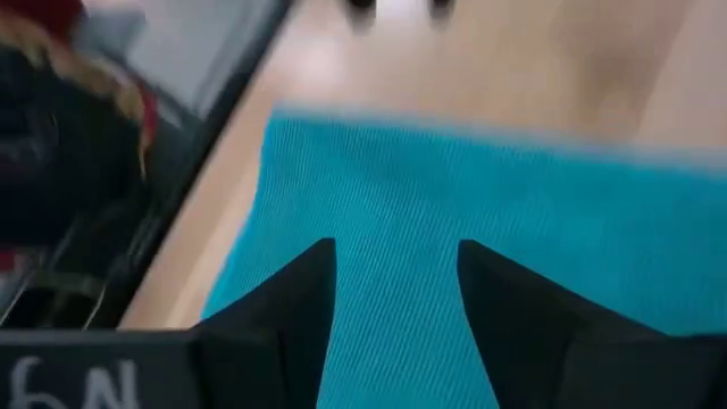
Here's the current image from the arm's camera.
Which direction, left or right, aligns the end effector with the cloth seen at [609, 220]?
Right.
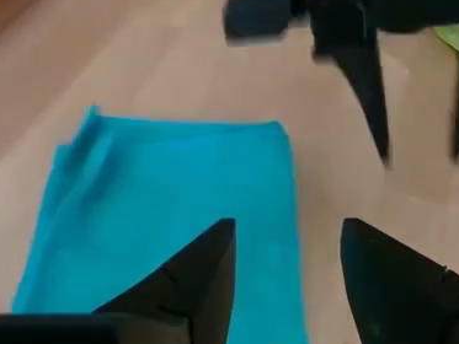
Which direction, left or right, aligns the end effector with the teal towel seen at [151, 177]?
Left.
